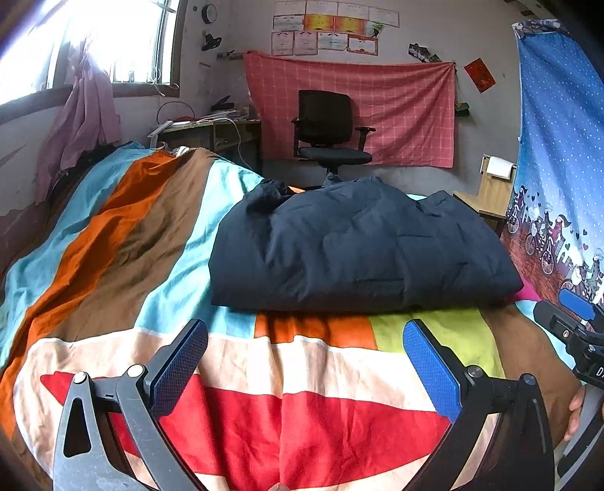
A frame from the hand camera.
(1) Range to the dark navy padded jacket near (358, 246) in centimeters?
Solution: From the viewpoint of this photo, the dark navy padded jacket near (358, 246) is 28 centimetres away.
(2) What's the depth of the black office chair near (328, 132) in this frame in centimeters?
Solution: By my estimate, the black office chair near (328, 132) is 162 centimetres from the camera.
(3) The red checked cloth near (402, 113): how much farther than the desk near (211, 132) in centimeters?
Solution: The offset in depth of the red checked cloth near (402, 113) relative to the desk near (211, 132) is 72 centimetres.
(4) Guess how far the striped bedspread near (287, 408) is from the lens. I need it in centimeters.
Solution: The photo places the striped bedspread near (287, 408) at a depth of 20 centimetres.
(5) From the camera, how far is the point at (258, 399) in centimeters?
Solution: Seen from the camera, the point at (258, 399) lies at a depth of 21 centimetres.
(6) What's nearer the camera in this picture, the point at (356, 120) or the point at (423, 226)?
Solution: Between the point at (423, 226) and the point at (356, 120), the nearer to the camera turns out to be the point at (423, 226).
